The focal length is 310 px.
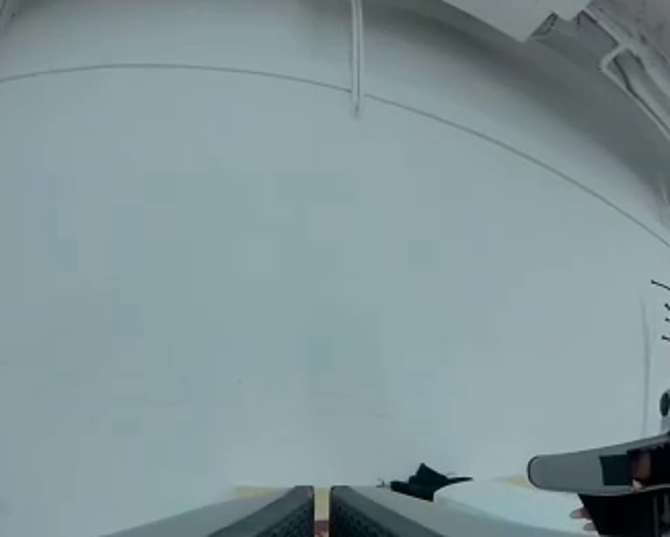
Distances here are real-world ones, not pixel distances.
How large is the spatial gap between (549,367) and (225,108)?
1.52m

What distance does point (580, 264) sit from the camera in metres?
1.29

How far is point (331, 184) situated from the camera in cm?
101.2

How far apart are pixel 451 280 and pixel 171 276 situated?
0.87 meters

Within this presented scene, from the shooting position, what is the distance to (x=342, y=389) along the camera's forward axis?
0.82m

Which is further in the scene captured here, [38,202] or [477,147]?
[477,147]

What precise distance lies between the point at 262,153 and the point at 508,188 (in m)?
1.00

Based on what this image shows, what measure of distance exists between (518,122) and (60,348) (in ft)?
6.83

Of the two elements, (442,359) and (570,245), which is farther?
(570,245)

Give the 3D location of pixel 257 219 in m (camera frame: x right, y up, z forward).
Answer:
(-0.223, 0.148, 0.905)

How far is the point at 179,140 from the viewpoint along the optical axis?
0.92 meters

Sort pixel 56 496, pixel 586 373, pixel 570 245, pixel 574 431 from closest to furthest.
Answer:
pixel 56 496, pixel 574 431, pixel 586 373, pixel 570 245

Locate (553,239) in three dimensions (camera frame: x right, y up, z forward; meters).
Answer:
(0.971, 0.162, 1.266)

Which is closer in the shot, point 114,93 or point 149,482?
point 149,482

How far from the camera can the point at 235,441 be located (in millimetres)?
696

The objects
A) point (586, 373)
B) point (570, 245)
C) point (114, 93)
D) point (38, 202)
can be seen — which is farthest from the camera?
point (570, 245)

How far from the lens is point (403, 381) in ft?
2.87

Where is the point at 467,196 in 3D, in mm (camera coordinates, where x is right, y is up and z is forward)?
(503, 285, 1169)

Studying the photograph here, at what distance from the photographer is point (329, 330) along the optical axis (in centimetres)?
86.1

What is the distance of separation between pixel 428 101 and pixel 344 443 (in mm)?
1356

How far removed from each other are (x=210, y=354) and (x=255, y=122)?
0.77m

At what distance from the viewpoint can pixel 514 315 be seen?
1.07 metres

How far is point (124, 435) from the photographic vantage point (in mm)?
621
